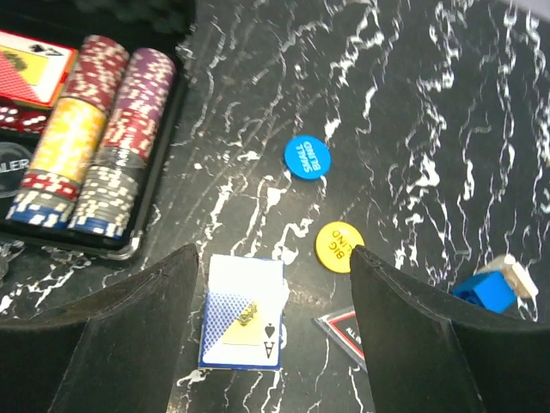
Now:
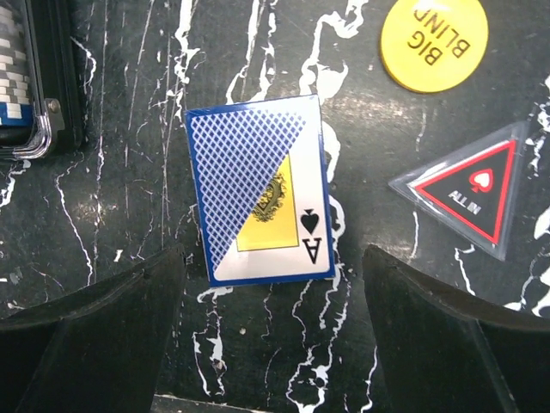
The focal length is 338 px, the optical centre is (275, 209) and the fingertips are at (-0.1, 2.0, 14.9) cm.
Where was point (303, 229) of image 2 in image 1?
[265, 335]
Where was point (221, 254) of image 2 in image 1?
[211, 344]
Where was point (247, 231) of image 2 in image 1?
[231, 331]
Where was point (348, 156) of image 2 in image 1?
[293, 298]
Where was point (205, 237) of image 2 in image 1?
[204, 330]
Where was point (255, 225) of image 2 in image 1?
[237, 328]
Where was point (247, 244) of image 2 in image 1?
[229, 340]
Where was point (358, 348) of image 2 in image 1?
out of view
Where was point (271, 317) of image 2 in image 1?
[227, 404]
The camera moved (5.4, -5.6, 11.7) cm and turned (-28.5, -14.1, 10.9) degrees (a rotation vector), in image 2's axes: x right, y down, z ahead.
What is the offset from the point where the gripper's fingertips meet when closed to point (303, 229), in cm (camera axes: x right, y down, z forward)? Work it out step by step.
Same point in image 1: (265, 335)
Lens distortion: small
Without the rotation = (265, 335) rotated by (28.5, 14.1, -10.9) degrees = (356, 154)
Shift in y = 154 - 229 = -75 px
Pixels from centre = 154 - 209 = -55 px
Depth = (focal length * move down - pixels from centre * move ahead) / shift = (338 * (-5.6) - (-55) * 11.7) / (-75) = (-1892.8 - (-643.5)) / (-75) = -1249.3 / (-75) = 16.7 cm
Right of the camera = (x - centre x) * depth / focal length = (303 - 275) * 16.7 / 338 = 1.4 cm
Down from the camera = (y - centre y) * depth / focal length = (229 - 209) * 16.7 / 338 = 1.0 cm
Offset = (right, down, depth) - fingertips = (1.4, 1.0, 16.7) - (-0.1, 2.0, 14.9) = (1.5, -1.0, 1.8) cm
Is that point where the fingertips would close? no
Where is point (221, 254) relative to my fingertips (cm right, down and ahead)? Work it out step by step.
Same point in image 1: (211, 344)
Lens distortion: small
Without the rotation = (211, 344) rotated by (28.5, 14.1, -10.9) degrees = (307, 170)
Shift in x = 307 - 221 = 86 px
Pixels from centre = 307 - 275 = 32 px
Depth = (focal length * move right - pixels from centre * move ahead) / shift = (338 * 5.4 - 32 * 11.7) / 86 = (1825.2 - 374.4) / 86 = 1450.8 / 86 = 16.9 cm
Right of the camera = (x - centre x) * depth / focal length = (221 - 275) * 16.9 / 338 = -2.7 cm
Down from the camera = (y - centre y) * depth / focal length = (254 - 209) * 16.9 / 338 = 2.2 cm
Offset = (right, down, depth) - fingertips = (-2.7, 2.2, 16.9) - (-0.1, 2.0, 14.9) = (-2.6, 0.2, 2.0) cm
Is that point where the fingertips would close? maybe
